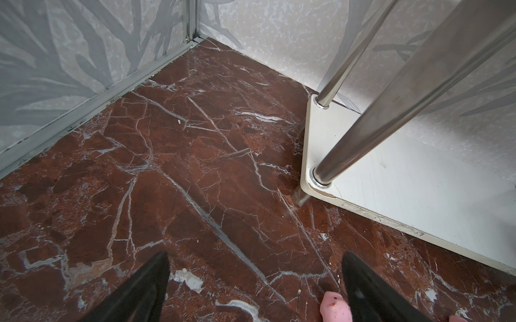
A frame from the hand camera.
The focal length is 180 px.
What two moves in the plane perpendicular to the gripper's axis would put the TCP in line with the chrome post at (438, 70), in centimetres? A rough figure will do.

right 12cm / up 8cm

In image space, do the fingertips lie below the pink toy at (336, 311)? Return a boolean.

false

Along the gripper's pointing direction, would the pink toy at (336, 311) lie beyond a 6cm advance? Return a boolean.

false

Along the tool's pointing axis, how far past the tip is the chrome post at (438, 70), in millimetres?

64mm

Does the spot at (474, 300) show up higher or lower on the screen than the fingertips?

lower

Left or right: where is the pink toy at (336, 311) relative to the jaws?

right

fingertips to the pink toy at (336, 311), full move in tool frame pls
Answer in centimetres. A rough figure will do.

right 9cm / down 13cm / forward 4cm

